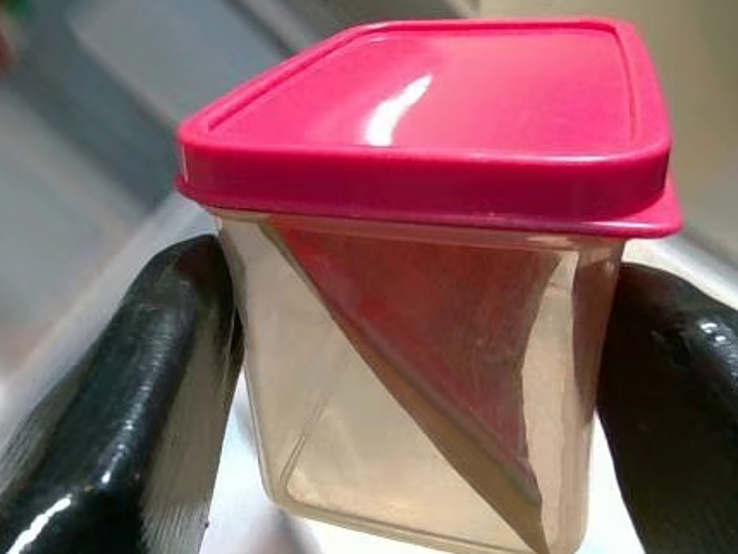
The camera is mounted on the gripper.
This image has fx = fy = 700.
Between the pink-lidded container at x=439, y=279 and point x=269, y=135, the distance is 2.7 centimetres.
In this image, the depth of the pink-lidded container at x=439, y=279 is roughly 8.5 centimetres.
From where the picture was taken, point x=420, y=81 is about 10.9 centimetres away.
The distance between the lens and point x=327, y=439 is 11.3 centimetres.
